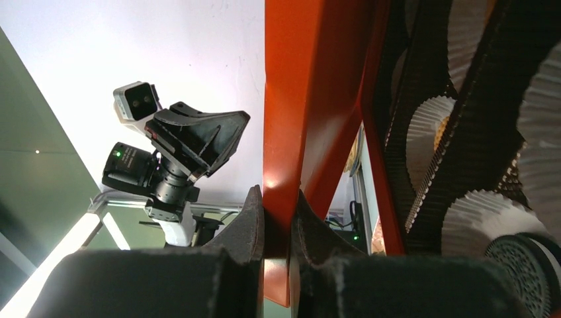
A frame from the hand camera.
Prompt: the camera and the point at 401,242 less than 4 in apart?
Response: no

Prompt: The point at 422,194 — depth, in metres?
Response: Around 0.186 m.

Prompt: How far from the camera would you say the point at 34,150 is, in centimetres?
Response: The point at 34,150 sits about 121.9 cm away.

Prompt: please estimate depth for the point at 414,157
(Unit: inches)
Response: Around 10.1 in.

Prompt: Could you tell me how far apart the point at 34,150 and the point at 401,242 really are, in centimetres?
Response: It's about 154.2 cm.

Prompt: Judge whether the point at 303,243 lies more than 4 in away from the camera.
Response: no

